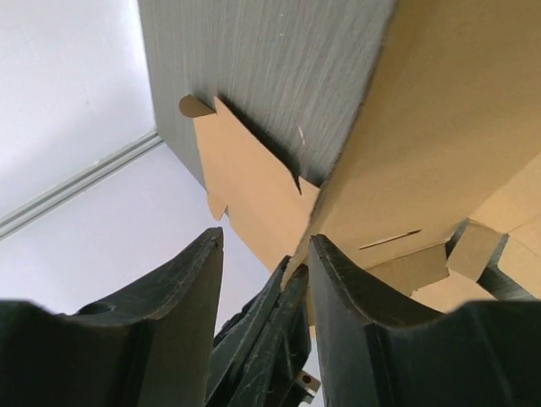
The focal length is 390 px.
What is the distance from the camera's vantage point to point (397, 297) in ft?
0.285

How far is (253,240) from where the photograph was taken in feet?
2.520

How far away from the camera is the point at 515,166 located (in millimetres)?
235

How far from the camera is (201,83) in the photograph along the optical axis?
0.545 metres

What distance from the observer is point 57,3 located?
0.514 metres

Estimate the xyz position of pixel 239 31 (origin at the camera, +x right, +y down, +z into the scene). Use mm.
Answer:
(-33, -180, 402)

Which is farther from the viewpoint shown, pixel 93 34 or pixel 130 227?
pixel 130 227

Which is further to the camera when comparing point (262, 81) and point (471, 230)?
point (262, 81)

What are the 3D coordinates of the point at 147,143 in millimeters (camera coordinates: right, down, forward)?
(-296, -144, 928)

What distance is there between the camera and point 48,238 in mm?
821

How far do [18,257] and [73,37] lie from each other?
1.574 feet

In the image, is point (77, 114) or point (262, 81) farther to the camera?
point (77, 114)

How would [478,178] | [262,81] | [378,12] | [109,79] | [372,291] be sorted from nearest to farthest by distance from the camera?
1. [372,291]
2. [478,178]
3. [378,12]
4. [262,81]
5. [109,79]

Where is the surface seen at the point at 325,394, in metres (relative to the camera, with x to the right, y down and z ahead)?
(0.016, 0.055, 0.112)

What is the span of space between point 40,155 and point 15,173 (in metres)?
0.055

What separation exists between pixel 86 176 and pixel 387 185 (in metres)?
0.828

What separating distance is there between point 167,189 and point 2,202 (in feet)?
1.074

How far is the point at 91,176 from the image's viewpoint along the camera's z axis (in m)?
0.871

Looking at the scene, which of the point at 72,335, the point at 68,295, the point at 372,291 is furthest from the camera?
the point at 68,295

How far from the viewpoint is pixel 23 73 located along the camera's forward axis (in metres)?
0.565

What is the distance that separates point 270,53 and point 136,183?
0.616 metres

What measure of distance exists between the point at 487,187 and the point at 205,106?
42.1 centimetres

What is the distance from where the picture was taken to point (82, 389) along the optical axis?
5.0 cm
